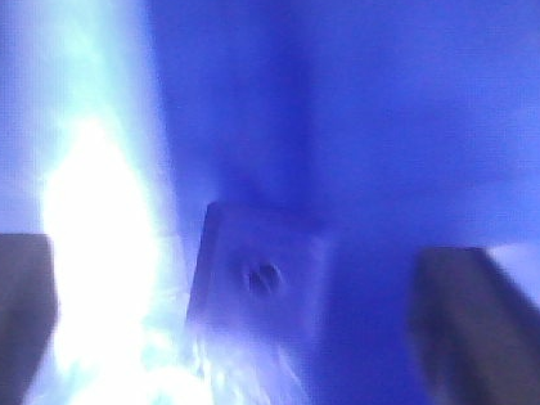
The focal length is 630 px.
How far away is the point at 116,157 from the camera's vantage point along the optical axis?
0.295m

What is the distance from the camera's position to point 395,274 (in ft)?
0.979

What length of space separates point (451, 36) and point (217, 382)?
0.195 metres

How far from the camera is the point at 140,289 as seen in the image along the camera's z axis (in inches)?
11.34

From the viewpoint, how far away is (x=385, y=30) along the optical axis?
31.3 cm

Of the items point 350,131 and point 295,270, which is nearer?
point 295,270

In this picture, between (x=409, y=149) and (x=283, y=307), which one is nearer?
(x=283, y=307)

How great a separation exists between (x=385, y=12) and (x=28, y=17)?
6.94 inches

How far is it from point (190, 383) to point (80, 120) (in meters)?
0.130

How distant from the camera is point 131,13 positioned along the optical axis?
0.304 m

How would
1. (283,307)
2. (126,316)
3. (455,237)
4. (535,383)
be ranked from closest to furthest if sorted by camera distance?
1. (535,383)
2. (283,307)
3. (126,316)
4. (455,237)

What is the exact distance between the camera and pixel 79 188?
29.2cm

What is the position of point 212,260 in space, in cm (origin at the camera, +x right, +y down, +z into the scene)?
(-2.0, 2.0, 22.1)

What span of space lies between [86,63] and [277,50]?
0.093 metres

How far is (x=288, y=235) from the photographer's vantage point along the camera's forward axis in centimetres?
22.4

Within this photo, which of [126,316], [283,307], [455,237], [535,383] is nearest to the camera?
[535,383]

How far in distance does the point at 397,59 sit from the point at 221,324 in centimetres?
16.3

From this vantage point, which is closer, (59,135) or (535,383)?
(535,383)

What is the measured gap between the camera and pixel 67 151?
0.293m

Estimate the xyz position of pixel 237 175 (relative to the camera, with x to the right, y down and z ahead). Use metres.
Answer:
(-0.015, -0.013, 0.296)

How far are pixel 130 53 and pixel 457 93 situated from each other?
15.8 centimetres

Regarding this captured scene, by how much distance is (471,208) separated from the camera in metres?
0.305

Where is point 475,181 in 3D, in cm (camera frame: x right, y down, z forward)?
(9.5, -1.0, 30.6)
